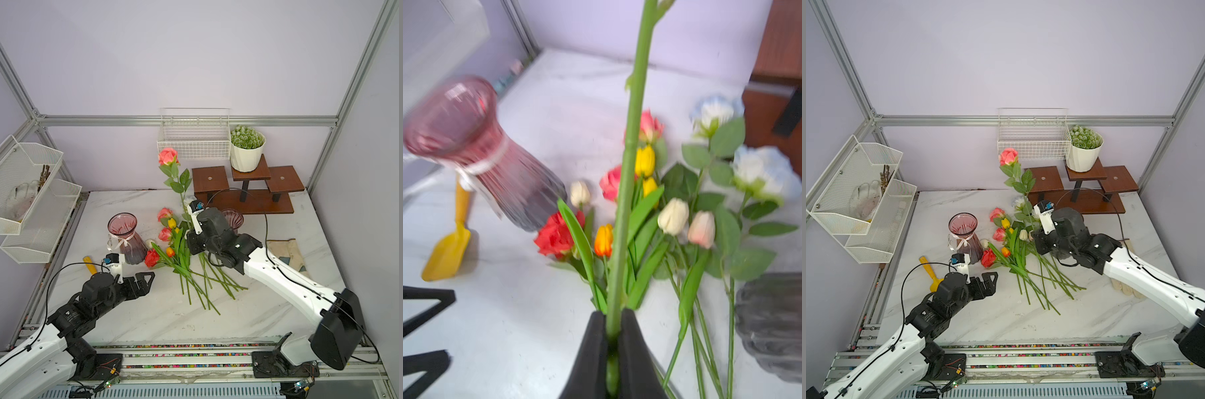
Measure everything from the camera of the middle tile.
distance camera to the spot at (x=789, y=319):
18.5 cm
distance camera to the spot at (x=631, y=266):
31.4 cm
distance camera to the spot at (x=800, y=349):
18.4 cm
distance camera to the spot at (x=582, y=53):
59.2 cm
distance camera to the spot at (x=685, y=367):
27.2 cm
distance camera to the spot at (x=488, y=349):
33.4 cm
